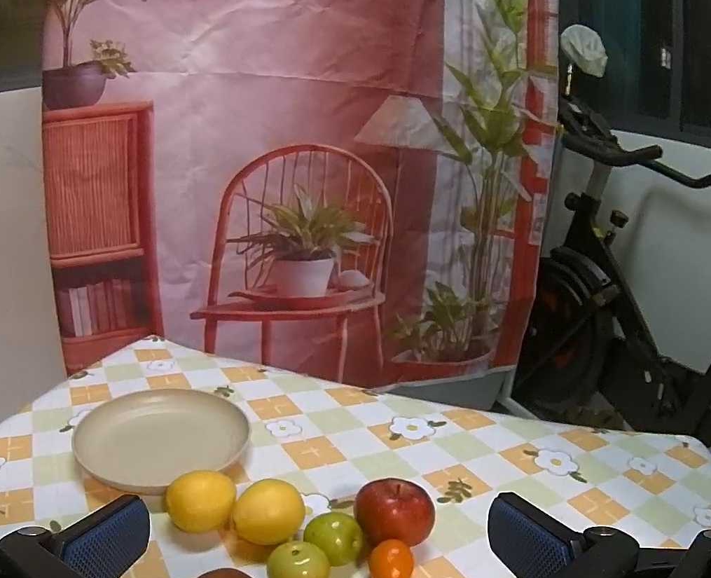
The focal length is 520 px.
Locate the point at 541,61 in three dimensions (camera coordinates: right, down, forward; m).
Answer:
(0.512, -0.641, 1.282)

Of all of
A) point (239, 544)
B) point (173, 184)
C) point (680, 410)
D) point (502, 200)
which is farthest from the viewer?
point (502, 200)

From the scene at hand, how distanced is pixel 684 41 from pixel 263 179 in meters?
1.506

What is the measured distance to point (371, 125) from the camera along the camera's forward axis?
1.122 metres

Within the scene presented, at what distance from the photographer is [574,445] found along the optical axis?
1.961ft

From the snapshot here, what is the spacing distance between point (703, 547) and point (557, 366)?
5.091 feet

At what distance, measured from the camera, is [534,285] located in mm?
1477

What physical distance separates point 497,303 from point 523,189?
1.079 feet

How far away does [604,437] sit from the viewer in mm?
619

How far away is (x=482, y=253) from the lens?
136.9 centimetres

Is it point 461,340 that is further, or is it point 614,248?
point 614,248

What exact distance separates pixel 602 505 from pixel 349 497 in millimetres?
275

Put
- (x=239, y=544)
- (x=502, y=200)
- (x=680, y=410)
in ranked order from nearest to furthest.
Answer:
(x=239, y=544) → (x=680, y=410) → (x=502, y=200)

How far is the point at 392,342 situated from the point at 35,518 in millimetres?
1011

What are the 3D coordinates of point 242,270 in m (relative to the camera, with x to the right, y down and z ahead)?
(-0.235, -0.041, 1.081)

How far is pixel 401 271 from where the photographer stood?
1269 millimetres

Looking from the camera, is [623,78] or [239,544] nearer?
[239,544]

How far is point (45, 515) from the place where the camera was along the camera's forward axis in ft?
1.288

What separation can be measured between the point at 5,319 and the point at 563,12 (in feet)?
7.162

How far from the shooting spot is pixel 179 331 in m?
1.047

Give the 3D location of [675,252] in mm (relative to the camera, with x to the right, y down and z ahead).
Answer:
(991, -151, 1406)

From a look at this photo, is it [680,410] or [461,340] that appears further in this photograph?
[461,340]

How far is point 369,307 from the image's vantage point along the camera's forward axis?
1254 mm
